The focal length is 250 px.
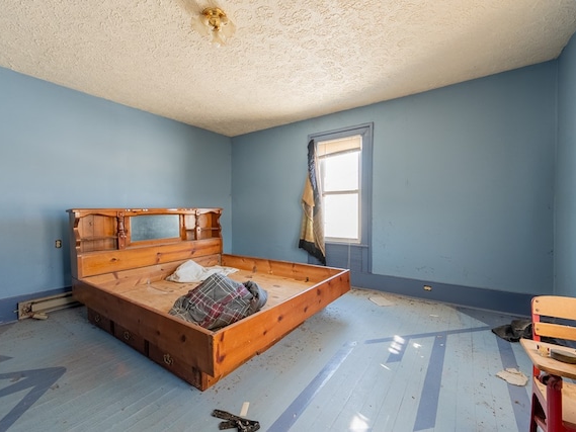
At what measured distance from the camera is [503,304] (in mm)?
2648

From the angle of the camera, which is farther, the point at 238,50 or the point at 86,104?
the point at 86,104

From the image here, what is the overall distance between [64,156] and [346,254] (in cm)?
376

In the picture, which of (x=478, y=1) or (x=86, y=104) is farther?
(x=86, y=104)

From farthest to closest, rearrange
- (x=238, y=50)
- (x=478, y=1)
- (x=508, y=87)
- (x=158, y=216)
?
(x=158, y=216)
(x=508, y=87)
(x=238, y=50)
(x=478, y=1)

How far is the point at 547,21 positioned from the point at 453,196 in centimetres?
160

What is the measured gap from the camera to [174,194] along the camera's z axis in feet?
13.2

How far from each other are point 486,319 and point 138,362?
3.12m

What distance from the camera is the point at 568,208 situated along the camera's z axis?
2.19m

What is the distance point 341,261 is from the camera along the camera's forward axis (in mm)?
3715

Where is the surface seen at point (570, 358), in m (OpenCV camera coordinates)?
(0.91, 0.46, 0.83)

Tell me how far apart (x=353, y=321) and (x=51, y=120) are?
12.9 ft

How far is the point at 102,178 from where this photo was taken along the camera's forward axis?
3.17 m

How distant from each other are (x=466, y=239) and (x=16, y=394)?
13.0 ft

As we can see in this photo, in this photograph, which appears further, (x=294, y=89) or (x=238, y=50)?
(x=294, y=89)

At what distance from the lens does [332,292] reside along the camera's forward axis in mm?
2433

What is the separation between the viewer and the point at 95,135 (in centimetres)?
310

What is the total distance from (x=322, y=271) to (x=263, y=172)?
230 cm

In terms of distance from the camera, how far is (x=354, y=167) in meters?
3.66

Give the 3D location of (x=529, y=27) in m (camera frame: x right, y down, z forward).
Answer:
(1.92, -1.49, 2.03)

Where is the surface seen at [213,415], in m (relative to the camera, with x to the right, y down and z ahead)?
(-0.40, 1.06, 1.32)

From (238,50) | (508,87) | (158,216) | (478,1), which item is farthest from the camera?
(158,216)

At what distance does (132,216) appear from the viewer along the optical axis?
3.06 metres
